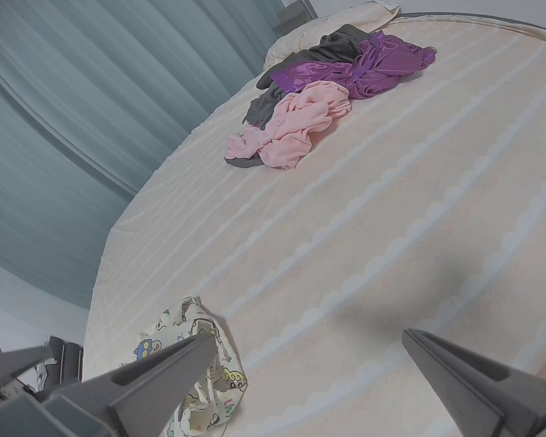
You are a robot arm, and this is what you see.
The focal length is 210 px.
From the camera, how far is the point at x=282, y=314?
0.22 metres.
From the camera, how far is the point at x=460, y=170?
0.17 metres.
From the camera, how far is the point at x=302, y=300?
0.22 metres.
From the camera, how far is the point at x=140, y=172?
1.41 metres.
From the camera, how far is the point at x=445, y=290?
0.13 metres.
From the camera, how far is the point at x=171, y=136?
1.37 metres.
